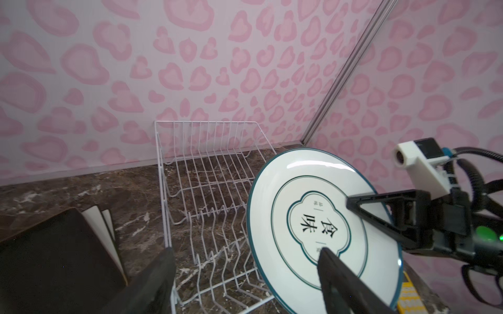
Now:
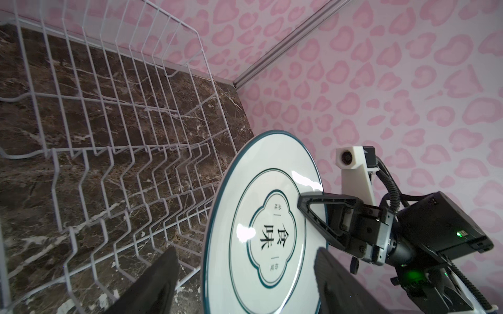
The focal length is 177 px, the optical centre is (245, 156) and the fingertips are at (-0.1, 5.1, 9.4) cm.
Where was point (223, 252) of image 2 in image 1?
[268, 237]
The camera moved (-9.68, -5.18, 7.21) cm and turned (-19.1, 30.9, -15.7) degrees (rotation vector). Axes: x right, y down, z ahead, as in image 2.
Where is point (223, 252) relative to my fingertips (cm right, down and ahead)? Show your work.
Match in image 1: (268, 237)
Lens distortion: small
Corrected for the turn = (268, 237) rotated by (19.1, -30.9, 15.7) degrees = (155, 167)
Disparity in y = 167 - 252 = -85 px
Pixels from centre = 167 - 156 = 11 px
Depth = (focal length · move down - pixels from centre · move ahead) / disparity = (177 · (-5.18) - 11 · 7.21) / (-85) = (-916.86 - 79.31) / (-85) = -996.17 / (-85) = 11.7 cm
Right of the camera ≈ -1.4 cm
Down from the camera ≈ 6.0 cm
Offset = (right, down, depth) - fingertips = (-1.4, 6.0, 11.7) - (-0.1, 5.1, 9.4) = (-1.3, 0.9, 2.3) cm
Would the fingertips close on that exact spot? no
